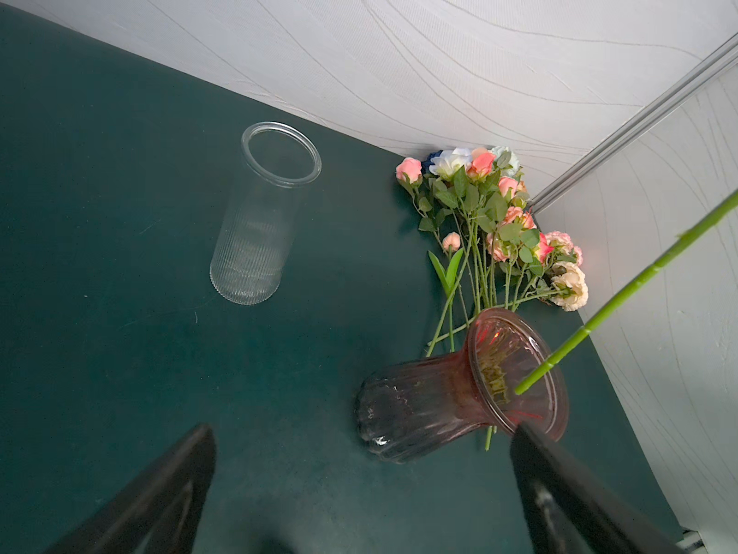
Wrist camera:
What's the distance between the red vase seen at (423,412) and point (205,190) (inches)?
15.1 in
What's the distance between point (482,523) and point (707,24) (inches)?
35.1 in
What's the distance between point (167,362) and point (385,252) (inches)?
13.6 in
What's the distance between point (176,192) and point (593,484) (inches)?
18.7 in
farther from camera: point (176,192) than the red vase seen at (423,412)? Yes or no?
Yes
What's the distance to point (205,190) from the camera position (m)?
0.426 m
